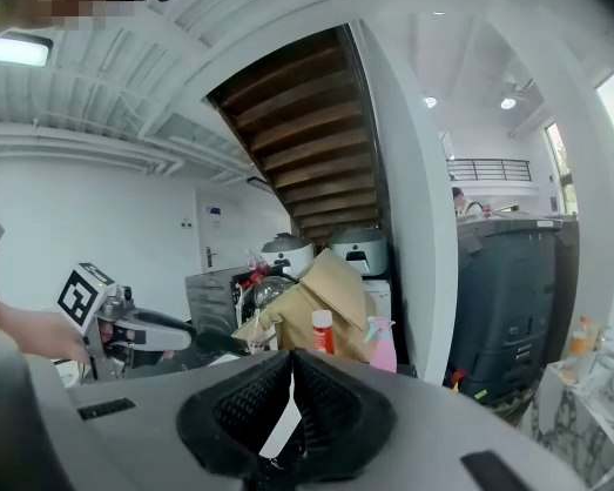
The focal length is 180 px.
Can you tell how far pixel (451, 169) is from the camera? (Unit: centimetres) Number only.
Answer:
442.2
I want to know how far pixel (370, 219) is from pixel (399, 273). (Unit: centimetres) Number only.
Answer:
91.6
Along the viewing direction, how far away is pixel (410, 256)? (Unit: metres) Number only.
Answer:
1.187
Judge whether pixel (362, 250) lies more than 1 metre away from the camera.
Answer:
Yes
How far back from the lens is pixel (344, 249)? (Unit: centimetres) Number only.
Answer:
155.4
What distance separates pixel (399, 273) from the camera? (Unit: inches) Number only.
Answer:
71.1
